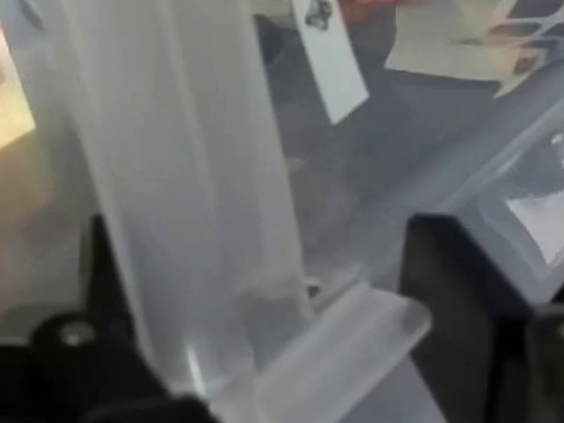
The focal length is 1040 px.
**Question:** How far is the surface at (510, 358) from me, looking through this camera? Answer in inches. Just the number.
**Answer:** 5.7

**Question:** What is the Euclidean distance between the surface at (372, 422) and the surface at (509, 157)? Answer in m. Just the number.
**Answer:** 0.073

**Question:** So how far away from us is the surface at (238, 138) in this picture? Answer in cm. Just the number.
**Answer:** 14.2

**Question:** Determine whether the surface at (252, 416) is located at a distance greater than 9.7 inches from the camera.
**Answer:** No.

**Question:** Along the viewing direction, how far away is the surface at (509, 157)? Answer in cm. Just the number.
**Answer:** 23.3

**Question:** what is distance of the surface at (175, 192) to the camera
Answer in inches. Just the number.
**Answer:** 5.2

